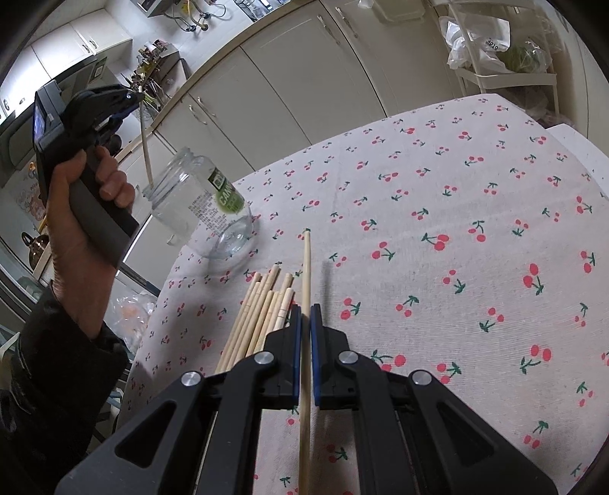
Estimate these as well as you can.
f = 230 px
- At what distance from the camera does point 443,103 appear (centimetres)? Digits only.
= 19.6
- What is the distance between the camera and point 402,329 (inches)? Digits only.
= 4.2
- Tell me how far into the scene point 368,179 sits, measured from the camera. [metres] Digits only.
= 0.194
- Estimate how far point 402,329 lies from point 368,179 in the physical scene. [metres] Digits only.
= 0.135
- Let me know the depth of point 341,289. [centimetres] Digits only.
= 14.3
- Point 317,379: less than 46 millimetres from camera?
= Nope.
